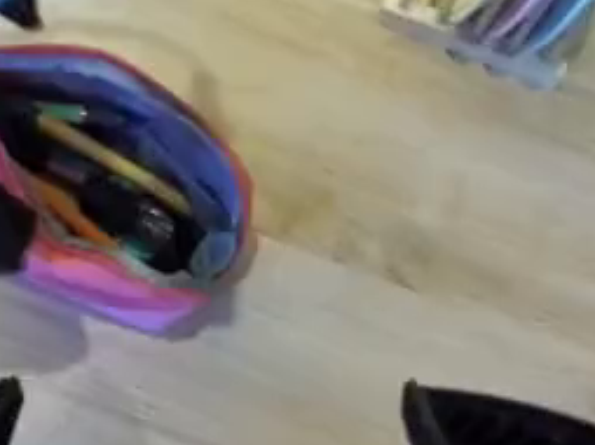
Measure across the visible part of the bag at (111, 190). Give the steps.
Actual size: about 16.5 cm
Endpoints: (16, 47), (193, 312)
Size in the image = sqrt((193 - 16)^2 + (312 - 47)^2) = 319 px
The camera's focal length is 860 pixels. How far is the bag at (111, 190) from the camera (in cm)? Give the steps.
Depth = focal length * actual size / size in the image = 860 * 16.5 / 319 = 44.5 cm
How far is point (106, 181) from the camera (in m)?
0.494
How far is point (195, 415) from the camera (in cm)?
48.4
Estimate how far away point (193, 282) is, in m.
0.469
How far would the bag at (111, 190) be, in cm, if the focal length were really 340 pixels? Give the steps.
Depth = focal length * actual size / size in the image = 340 * 16.5 / 319 = 17.6 cm
